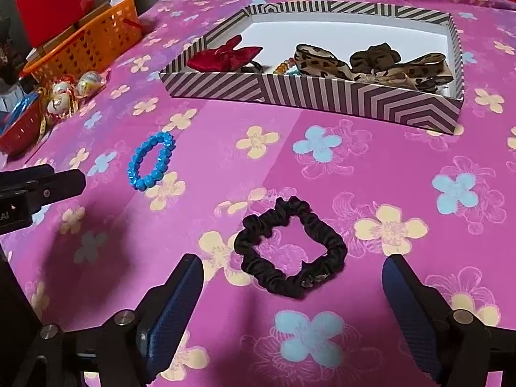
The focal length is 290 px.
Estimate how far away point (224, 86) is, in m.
0.281
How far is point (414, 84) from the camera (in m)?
0.220
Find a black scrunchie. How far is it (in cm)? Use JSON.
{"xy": [315, 272], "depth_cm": 15.6}
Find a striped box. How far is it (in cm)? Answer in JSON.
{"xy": [403, 106], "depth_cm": 21.3}
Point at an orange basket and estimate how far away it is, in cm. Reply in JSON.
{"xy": [95, 45], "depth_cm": 47.2}
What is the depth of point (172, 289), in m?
0.086
